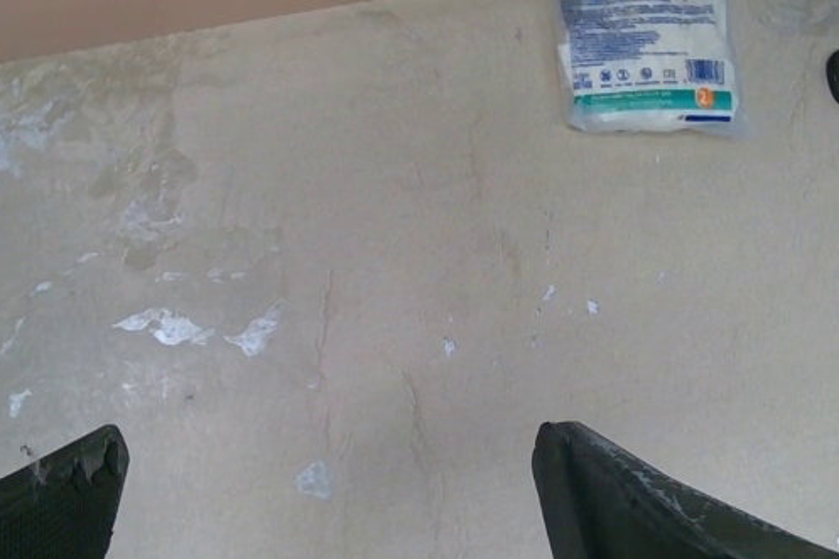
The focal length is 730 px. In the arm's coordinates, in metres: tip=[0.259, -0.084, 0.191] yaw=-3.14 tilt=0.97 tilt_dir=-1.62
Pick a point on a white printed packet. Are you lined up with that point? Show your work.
White printed packet: at (647, 56)
Where the gripper would land if lowered straight down: (329, 429)
Gap right in the picture ~ 0.146 m
Gap up in the picture ~ 0.175 m
Picture right, in the arm's axes = (cos(yaw), sin(yaw)) = (cos(-3.14), sin(-3.14)) = (-1.000, -0.002)
Picture up, in the arm's axes = (-sin(yaw), cos(yaw)) = (0.002, -1.000)
Move = gap right * picture right + gap up * picture up = 0.146 * (-1.000, -0.002) + 0.175 * (0.002, -1.000) = (-0.146, -0.175) m
New position = tip + move = (0.259, -0.084) + (-0.146, -0.175) = (0.113, -0.259) m
Length of the move = sqrt((-0.146)**2 + (-0.175)**2) = 0.228 m
Lined up (within 0.02 m)? 0.228 >= 0.02, so no
